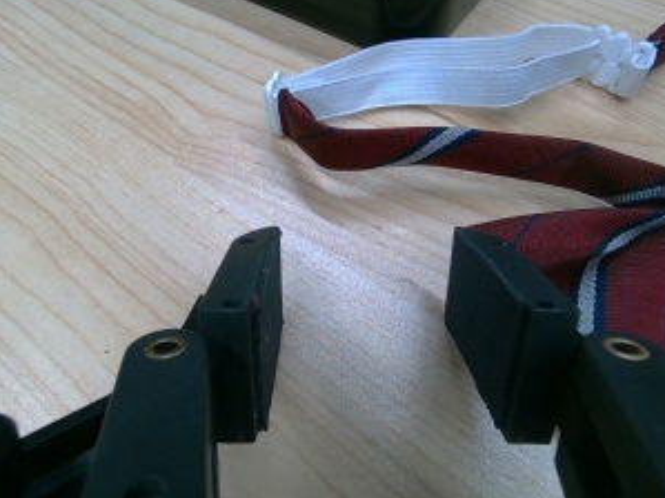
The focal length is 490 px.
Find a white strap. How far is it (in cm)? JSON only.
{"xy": [465, 72], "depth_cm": 13.8}
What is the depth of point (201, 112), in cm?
14.3
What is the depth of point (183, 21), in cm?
16.4
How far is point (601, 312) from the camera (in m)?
0.085
